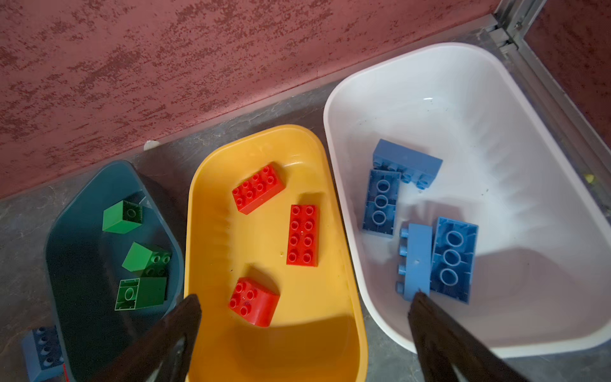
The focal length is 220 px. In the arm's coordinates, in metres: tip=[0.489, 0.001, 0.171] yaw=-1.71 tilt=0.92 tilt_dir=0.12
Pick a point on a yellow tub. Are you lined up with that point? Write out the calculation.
Yellow tub: pixel (330, 298)
Where the gripper would land if lowered straight down: (344, 294)
Offset right in the image ≈ -0.016 m
Offset up in the image ≈ -0.003 m
Image right, in the arm's axes = (cos(yaw), sin(yaw)) = (cos(-1.71), sin(-1.71)) = (-0.139, -0.990)
Image up, in the arm's axes = (-sin(yaw), cos(yaw)) = (0.990, -0.139)
Move = offset right × image right + offset up × image up = -0.016 × (-0.139, -0.990) + (-0.003) × (0.990, -0.139) = (-0.001, 0.016) m
Target = tip + move = (0.489, 0.001) + (-0.001, 0.016) = (0.488, 0.017) m
Distance to move = √((-0.001)² + 0.016²) = 0.016 m
Lined up (within 0.02 m)? 0.016 < 0.02, so yes
